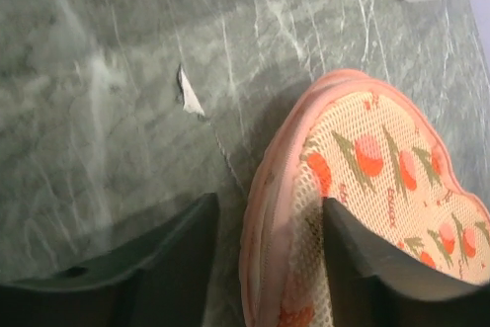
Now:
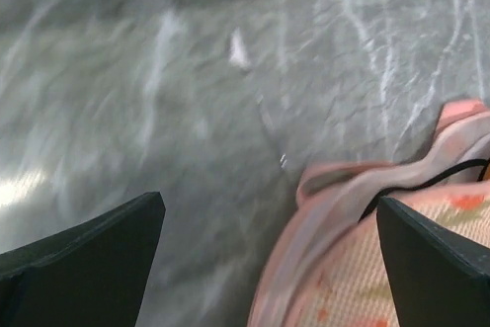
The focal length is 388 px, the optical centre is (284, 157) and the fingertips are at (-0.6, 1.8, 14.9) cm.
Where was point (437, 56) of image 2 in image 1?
[358, 67]
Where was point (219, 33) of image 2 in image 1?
[165, 75]
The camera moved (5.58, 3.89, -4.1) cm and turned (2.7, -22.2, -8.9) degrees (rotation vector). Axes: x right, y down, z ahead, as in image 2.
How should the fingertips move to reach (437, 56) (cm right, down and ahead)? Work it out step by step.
Same point in image 1: (358, 67)
Lens distortion: small
With the camera's turn undone = (358, 67) rotated by (-2.7, 22.2, 8.9) degrees = (549, 100)
Shift in x = 549 - 437 = 112 px
Pixels from centre = 549 - 284 = 265 px
Depth = (focal length * move right - pixels from centre * move ahead) / shift = (388 * 5.58 - 265 * (-4.1)) / 112 = (2165.04 - (-1086.5)) / 112 = 3251.54 / 112 = 29.0 cm
Right of the camera = (x - centre x) * depth / focal length = (437 - 284) * 29.0 / 388 = 11.4 cm
Down from the camera = (y - centre y) * depth / focal length = (56 - 157) * 29.0 / 388 = -7.5 cm
Offset = (right, down, depth) - fingertips = (11.4, -7.5, 29.0) - (-0.6, 1.8, 14.9) = (12.0, -9.3, 14.1) cm
Between the fingers? no
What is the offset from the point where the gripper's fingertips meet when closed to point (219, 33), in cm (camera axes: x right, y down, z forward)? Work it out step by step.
Same point in image 1: (165, 75)
Lens distortion: small
With the camera's turn undone = (165, 75) rotated by (-2.7, 22.2, 8.9) degrees = (331, 91)
Shift in x = 331 - 219 = 112 px
Pixels from centre = 331 - 284 = 47 px
Depth = (focal length * move right - pixels from centre * move ahead) / shift = (388 * 5.58 - 47 * (-4.1)) / 112 = (2165.04 - (-192.7)) / 112 = 2357.74 / 112 = 21.1 cm
Right of the camera = (x - centre x) * depth / focal length = (219 - 284) * 21.1 / 388 = -3.5 cm
Down from the camera = (y - centre y) * depth / focal length = (33 - 157) * 21.1 / 388 = -6.7 cm
Offset = (right, down, depth) - fingertips = (-3.5, -6.7, 21.1) - (-0.6, 1.8, 14.9) = (-2.9, -8.5, 6.2) cm
Between the fingers? no
